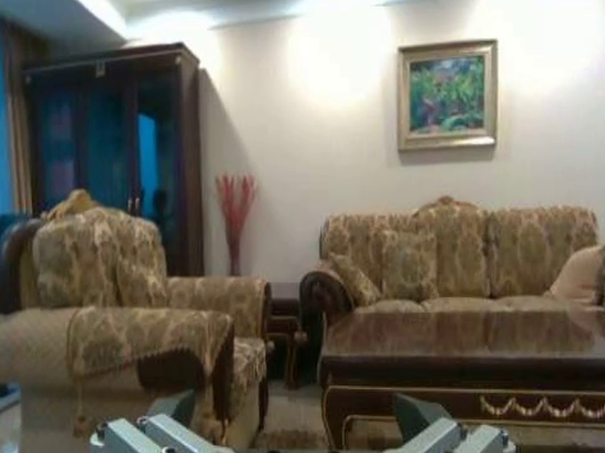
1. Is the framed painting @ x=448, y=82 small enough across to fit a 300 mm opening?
no
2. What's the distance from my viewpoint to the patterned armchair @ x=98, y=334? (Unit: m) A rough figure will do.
roughly 1.53 m
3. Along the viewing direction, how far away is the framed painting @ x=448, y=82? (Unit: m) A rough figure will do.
roughly 3.42 m
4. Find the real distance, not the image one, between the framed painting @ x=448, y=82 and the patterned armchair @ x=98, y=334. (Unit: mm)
roughly 3126 mm
